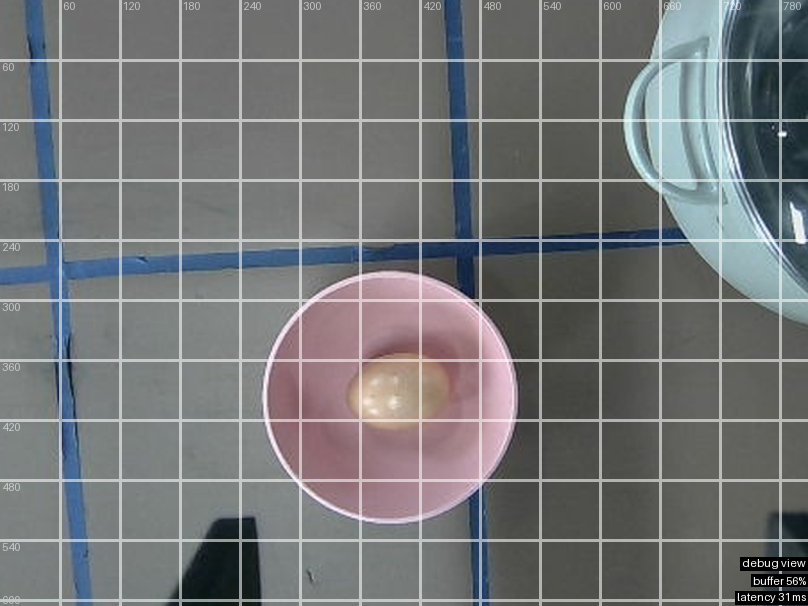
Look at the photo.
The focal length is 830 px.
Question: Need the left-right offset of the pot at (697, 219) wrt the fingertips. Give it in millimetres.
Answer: right 114 mm

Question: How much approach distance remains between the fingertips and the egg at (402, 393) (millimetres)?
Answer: 305 mm

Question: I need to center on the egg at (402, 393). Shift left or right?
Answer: left

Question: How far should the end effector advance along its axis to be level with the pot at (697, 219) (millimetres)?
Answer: 254 mm

